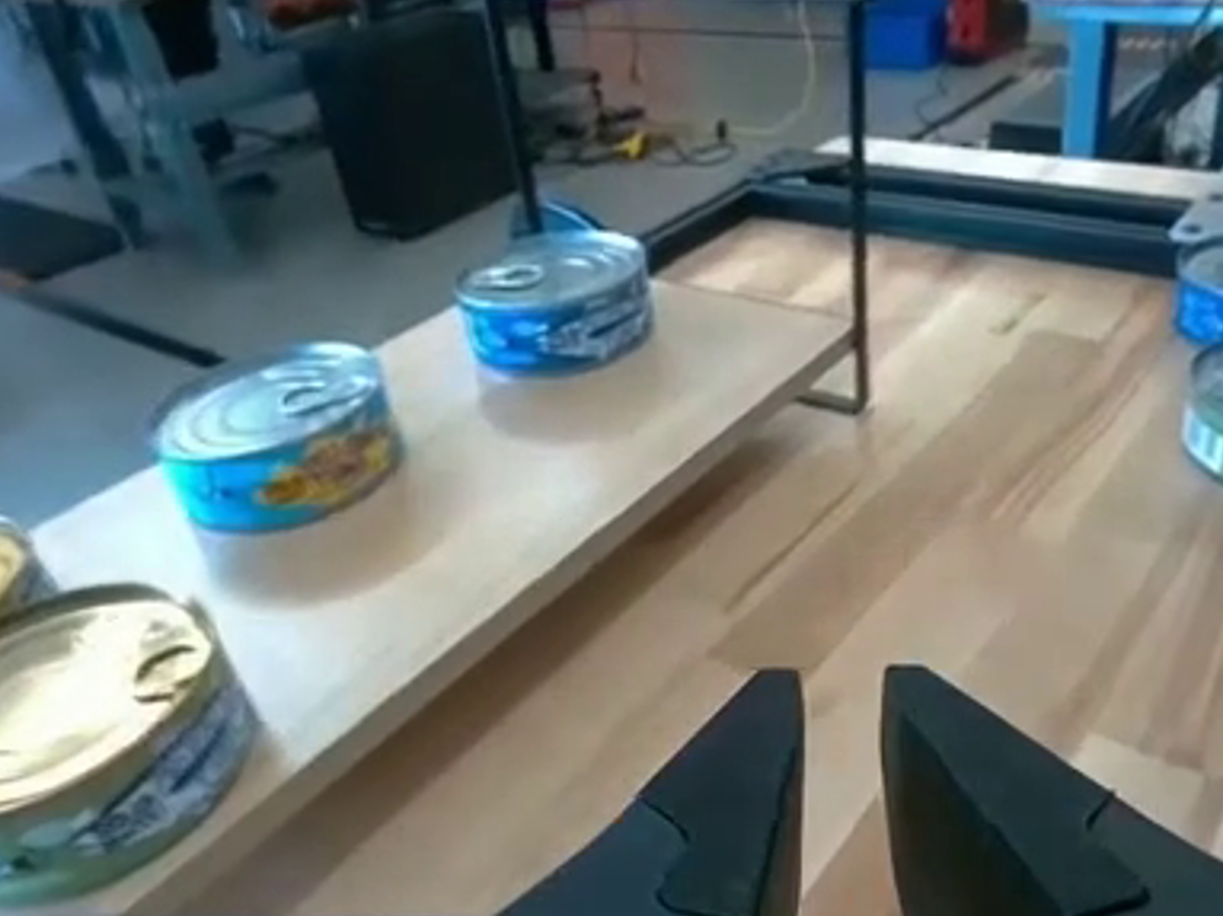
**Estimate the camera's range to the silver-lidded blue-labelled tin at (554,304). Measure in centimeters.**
About 43.4 centimeters from the camera.

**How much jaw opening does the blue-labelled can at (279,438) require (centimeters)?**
Something like 7.7 centimeters.

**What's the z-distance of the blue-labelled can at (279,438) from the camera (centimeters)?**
35.8 centimeters, roughly.

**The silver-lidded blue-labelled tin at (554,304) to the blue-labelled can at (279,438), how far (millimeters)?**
I get 128 millimeters.

